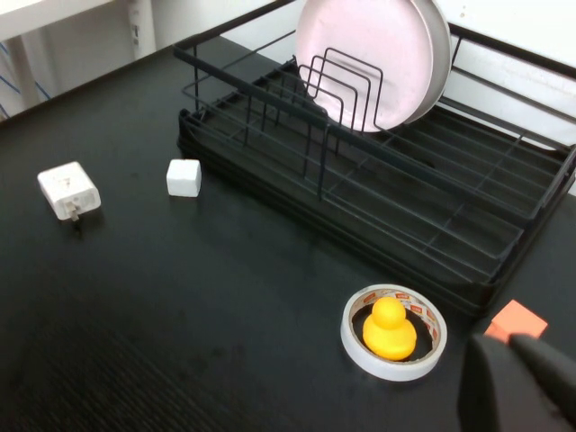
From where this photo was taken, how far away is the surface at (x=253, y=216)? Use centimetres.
62.7
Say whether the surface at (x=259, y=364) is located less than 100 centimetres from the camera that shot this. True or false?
true
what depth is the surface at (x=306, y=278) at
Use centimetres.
57.0
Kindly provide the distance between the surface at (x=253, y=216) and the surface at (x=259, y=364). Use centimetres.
19.1
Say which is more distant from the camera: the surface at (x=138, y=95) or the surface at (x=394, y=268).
surface at (x=138, y=95)
